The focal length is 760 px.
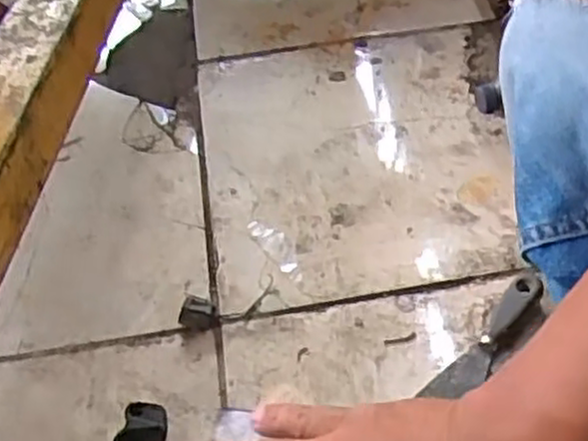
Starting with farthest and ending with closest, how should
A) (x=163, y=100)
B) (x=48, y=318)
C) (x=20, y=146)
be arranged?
(x=163, y=100)
(x=48, y=318)
(x=20, y=146)

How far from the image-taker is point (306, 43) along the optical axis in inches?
39.46

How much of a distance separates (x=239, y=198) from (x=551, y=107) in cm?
49.7

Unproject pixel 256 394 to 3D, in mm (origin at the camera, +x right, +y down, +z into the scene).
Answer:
(-33, 155, 680)

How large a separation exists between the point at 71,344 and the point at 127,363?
0.059 metres

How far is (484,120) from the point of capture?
882 mm

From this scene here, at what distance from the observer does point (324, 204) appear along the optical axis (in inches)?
32.23

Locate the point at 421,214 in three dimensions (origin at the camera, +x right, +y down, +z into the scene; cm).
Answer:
(13.7, -0.7, 80.4)

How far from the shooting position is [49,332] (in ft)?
2.403

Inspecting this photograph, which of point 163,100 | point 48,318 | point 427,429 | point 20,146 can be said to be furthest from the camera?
point 163,100

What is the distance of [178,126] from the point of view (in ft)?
3.021

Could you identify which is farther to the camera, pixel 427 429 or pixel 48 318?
pixel 48 318

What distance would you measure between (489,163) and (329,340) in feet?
0.955

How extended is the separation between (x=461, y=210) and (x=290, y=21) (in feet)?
1.263

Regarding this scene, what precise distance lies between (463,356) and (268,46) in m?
0.518

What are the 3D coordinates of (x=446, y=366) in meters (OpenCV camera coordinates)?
(0.139, 0.133, 0.679)

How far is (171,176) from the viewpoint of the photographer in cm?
85.5

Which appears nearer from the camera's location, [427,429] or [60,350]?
[427,429]

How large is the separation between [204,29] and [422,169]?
0.361 meters

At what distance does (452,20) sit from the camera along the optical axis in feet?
3.325

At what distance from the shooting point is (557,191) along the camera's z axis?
0.383 m

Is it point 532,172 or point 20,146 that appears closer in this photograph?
point 532,172

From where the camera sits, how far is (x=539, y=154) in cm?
38.6
